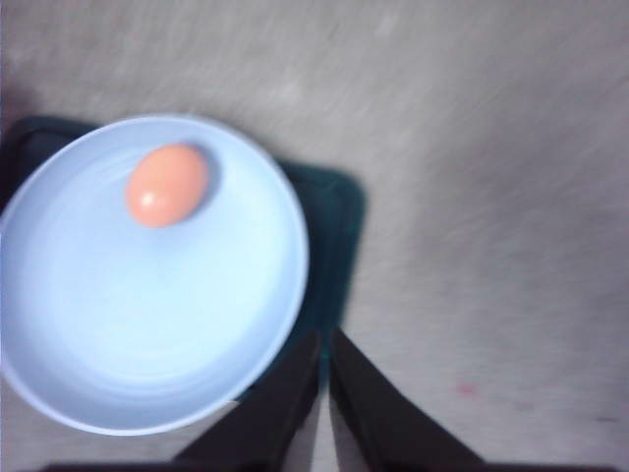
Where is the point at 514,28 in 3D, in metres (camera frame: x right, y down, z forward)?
(0.150, -0.162, 0.349)

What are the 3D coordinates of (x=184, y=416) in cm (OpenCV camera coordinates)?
(-7.8, 10.2, 25.2)

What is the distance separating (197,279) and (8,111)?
19.9cm

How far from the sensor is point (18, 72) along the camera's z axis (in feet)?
1.125

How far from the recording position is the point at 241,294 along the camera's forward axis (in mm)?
293

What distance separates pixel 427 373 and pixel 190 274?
0.169 meters

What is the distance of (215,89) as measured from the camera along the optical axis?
1.111 feet

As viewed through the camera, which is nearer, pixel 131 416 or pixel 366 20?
pixel 131 416

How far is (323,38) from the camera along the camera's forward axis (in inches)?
13.71

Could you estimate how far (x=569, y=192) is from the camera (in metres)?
0.318

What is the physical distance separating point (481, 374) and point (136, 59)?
338 mm

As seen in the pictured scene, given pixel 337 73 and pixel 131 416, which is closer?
pixel 131 416

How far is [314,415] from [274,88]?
0.287 metres

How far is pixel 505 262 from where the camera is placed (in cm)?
30.6

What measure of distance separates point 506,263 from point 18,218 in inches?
12.82

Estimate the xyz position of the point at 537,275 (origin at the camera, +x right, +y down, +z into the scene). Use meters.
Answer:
(0.146, 0.028, 0.304)

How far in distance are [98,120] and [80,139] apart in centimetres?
4.4

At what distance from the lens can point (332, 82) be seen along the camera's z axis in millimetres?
340

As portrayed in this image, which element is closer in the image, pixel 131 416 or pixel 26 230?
pixel 131 416

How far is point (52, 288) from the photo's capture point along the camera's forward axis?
0.293 m

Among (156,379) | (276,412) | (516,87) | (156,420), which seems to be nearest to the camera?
(276,412)

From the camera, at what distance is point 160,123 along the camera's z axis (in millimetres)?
295

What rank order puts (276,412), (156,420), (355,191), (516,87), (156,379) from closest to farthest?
(276,412) → (156,420) → (156,379) → (355,191) → (516,87)
